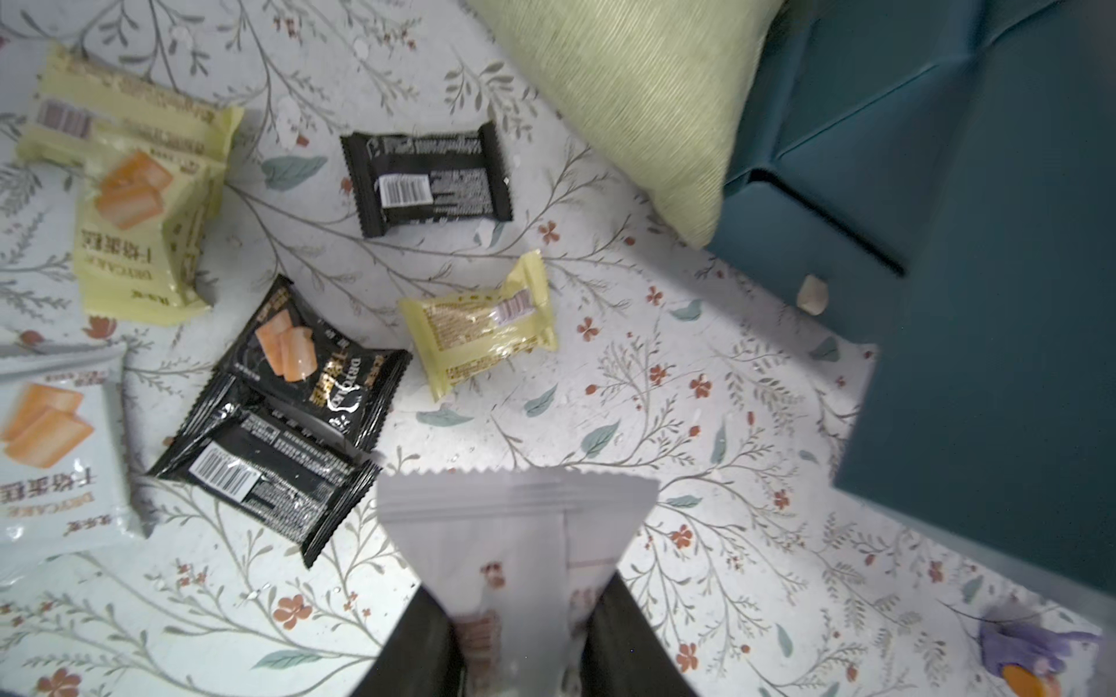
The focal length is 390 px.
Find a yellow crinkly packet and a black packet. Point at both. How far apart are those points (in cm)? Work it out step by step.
Yellow crinkly packet: pixel (471, 330), depth ≈ 20.4 cm
Black packet: pixel (432, 178), depth ≈ 21.2 cm
Difference across the image ≈ 8.1 cm
Depth difference = 21.2 - 20.4 = 0.8 cm
Distance = √(difference across the image² + depth difference²) = √(8.1² + 0.8²) = 8.1 cm
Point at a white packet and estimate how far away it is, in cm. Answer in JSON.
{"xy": [75, 410], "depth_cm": 16.6}
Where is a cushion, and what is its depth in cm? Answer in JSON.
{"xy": [645, 68], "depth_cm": 17.2}
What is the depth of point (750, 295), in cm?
29.5
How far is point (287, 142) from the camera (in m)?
0.205
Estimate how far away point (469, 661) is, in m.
0.071
